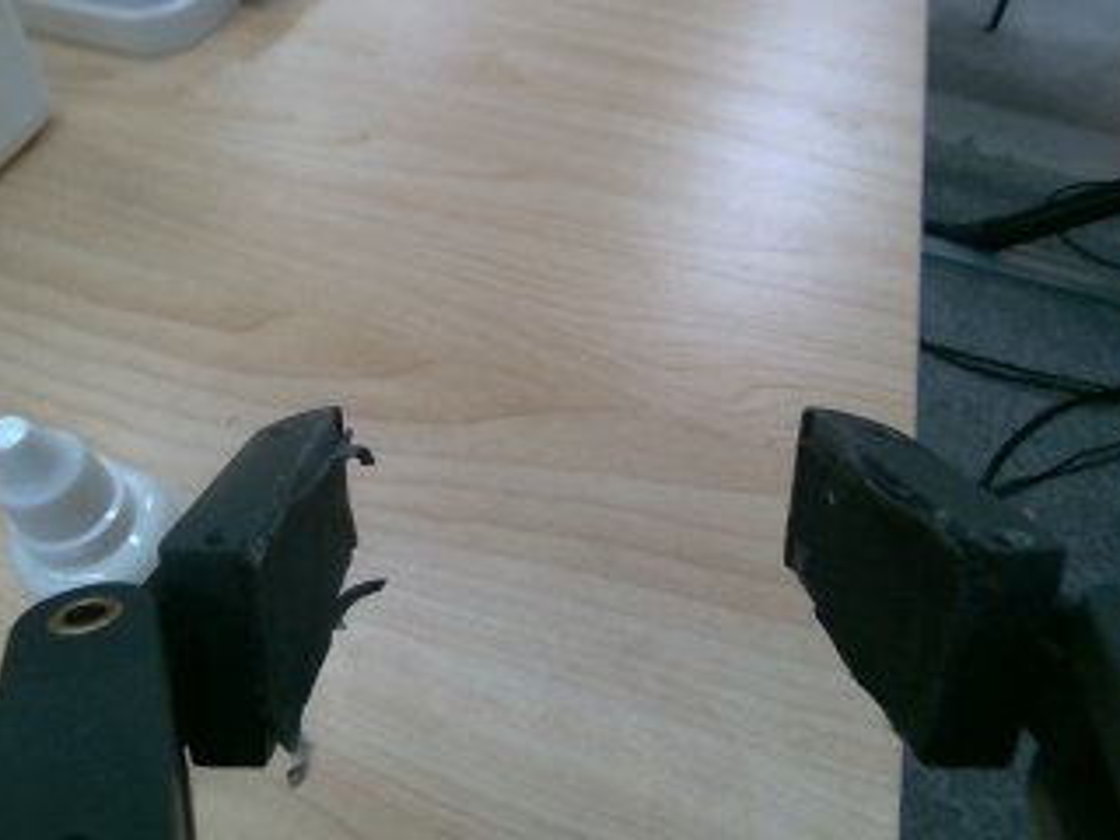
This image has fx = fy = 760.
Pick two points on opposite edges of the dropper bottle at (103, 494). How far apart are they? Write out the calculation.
Actual size ≈ 3.0 cm
Opposite edges: (0, 510), (159, 486)
Apparent size = √((159 - 0)² + (510 - 486)²) = 161 px
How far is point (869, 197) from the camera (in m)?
0.292
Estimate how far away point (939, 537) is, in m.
0.069
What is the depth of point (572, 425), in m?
0.224
